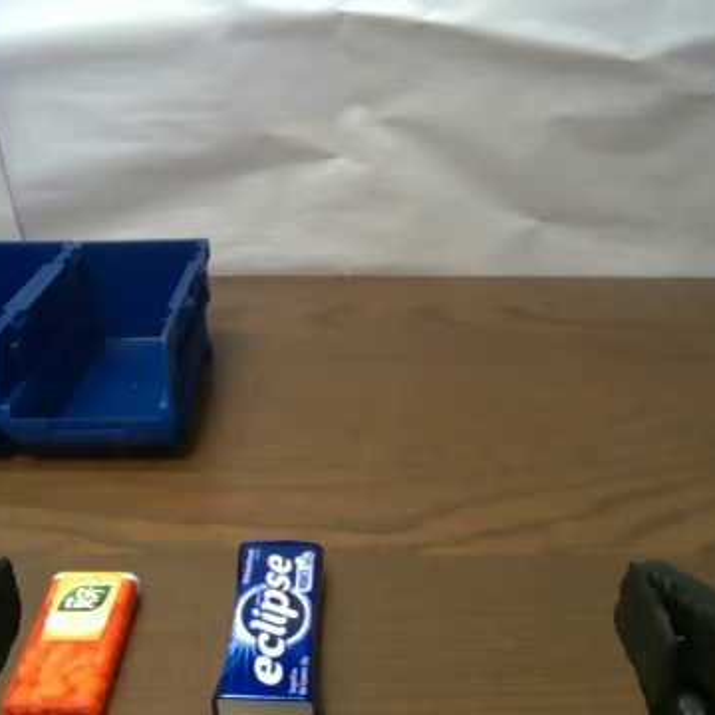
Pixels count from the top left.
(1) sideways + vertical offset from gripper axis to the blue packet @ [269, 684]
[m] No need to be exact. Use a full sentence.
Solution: The sideways and vertical offset from the gripper's axis to the blue packet @ [269, 684] is 0.02m to the left and 0.14m down.
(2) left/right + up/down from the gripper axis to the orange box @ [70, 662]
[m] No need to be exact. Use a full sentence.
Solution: The in-plane displacement from the gripper axis to the orange box @ [70, 662] amounts to 0.10m to the left and 0.15m down.
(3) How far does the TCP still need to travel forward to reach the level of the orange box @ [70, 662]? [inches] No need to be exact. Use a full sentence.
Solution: Along the tool axis, the orange box @ [70, 662] sits beyond the tool tip by 4in.
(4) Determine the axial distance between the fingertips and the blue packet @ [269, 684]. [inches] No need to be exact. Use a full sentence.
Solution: Along where the gripper points, the separation between its tips and the blue packet @ [269, 684] is 3in.
